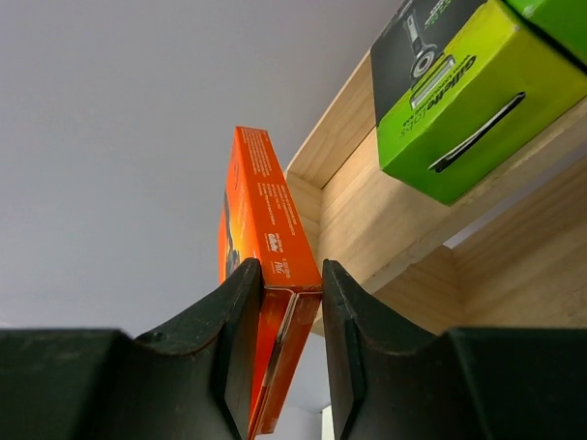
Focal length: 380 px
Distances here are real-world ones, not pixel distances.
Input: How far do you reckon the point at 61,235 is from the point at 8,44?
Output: 0.319 m
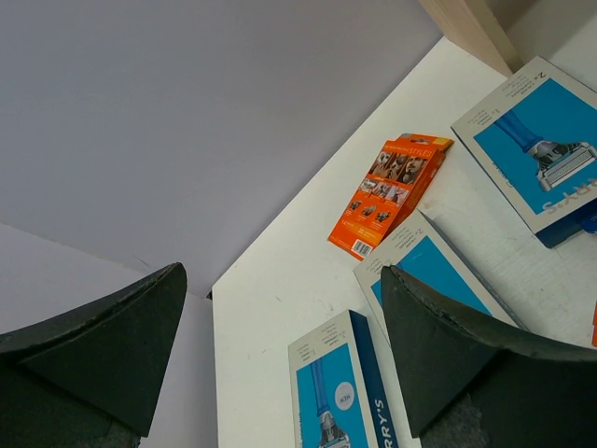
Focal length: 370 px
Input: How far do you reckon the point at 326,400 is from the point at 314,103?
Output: 0.458 m
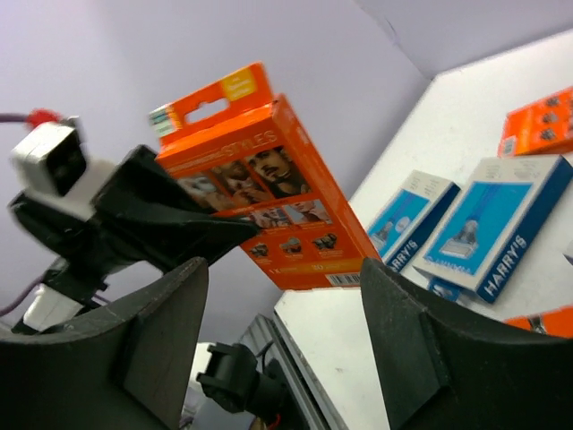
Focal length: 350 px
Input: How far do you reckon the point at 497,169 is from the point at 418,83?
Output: 0.522 m
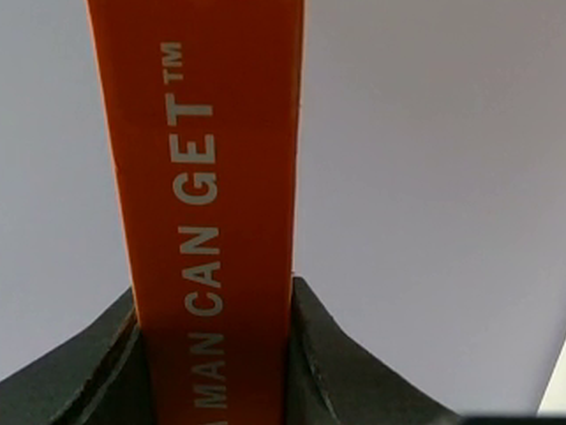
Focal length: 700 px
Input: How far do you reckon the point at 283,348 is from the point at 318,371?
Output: 0.022 m
